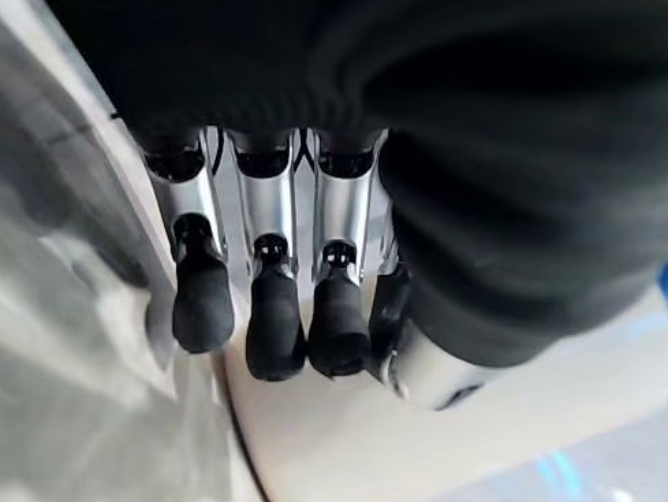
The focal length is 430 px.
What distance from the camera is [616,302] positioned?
0.224ft

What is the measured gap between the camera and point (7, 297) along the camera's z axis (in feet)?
0.216

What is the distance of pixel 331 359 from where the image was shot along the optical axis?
0.364 feet

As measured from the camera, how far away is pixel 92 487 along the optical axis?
0.066m

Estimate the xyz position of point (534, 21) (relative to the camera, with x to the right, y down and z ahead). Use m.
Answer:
(0.020, -0.023, 0.048)

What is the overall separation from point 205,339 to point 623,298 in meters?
0.088

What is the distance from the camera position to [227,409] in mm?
154

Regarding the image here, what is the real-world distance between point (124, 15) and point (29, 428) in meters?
0.061

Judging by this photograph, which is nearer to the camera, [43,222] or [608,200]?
[608,200]

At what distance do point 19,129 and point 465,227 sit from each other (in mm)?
92

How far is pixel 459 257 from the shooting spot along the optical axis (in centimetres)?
6.8

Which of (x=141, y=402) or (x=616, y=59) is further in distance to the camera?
(x=141, y=402)

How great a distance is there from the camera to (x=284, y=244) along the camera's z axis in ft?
0.457

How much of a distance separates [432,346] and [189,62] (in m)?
0.067

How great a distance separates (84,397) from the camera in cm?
7.5

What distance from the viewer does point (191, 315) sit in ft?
0.354

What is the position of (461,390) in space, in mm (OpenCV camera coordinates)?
(29, 31, 94)

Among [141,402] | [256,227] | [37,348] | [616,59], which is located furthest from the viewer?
[256,227]

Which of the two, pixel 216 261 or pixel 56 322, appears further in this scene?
pixel 216 261

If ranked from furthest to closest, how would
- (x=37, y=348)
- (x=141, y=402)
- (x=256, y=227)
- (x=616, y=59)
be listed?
1. (x=256, y=227)
2. (x=141, y=402)
3. (x=37, y=348)
4. (x=616, y=59)

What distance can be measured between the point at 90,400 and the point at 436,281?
0.222 feet

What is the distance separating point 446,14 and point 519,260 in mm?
33

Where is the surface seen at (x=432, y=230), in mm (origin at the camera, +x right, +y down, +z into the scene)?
(16, -3, 70)
